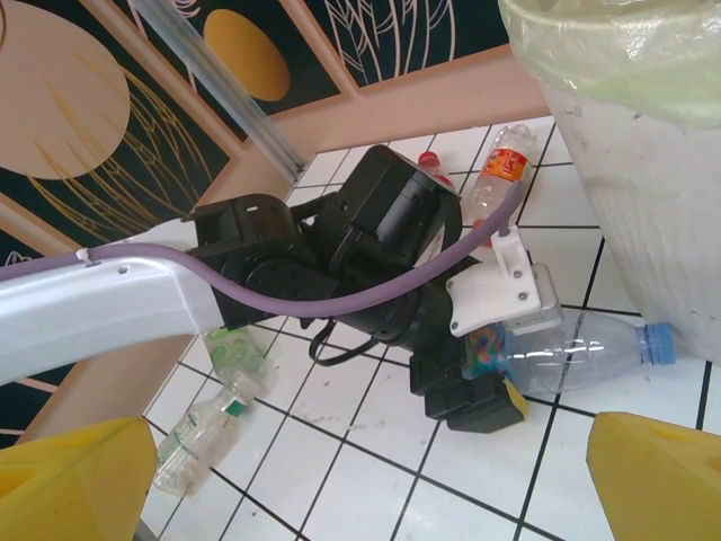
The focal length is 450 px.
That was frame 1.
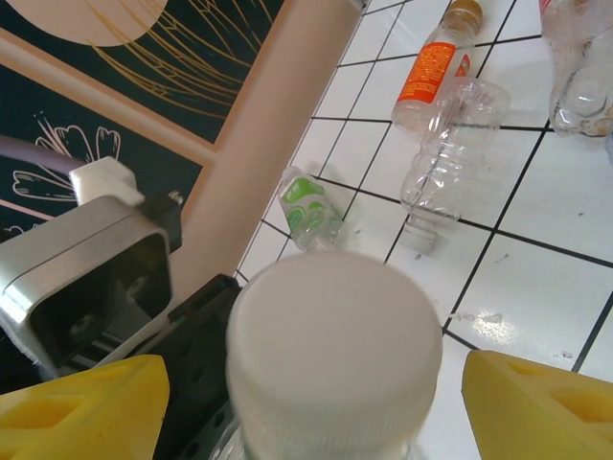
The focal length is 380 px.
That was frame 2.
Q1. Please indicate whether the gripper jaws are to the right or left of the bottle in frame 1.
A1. left

